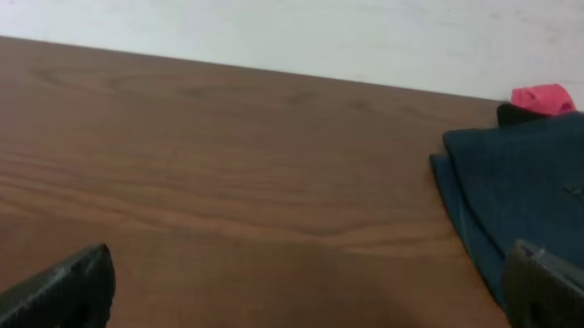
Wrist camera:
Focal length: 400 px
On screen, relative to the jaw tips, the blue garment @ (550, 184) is higher.
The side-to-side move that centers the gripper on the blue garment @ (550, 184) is 230 mm right.
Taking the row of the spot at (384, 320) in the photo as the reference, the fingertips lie above it.
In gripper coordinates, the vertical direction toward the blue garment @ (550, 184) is down.
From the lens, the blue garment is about 371 mm away.
